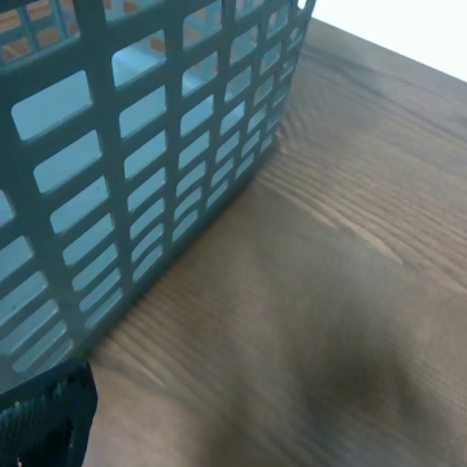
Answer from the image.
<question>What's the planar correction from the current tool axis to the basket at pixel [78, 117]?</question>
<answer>left 6.7 cm, up 4.7 cm</answer>
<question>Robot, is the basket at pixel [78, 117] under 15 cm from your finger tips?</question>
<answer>yes</answer>
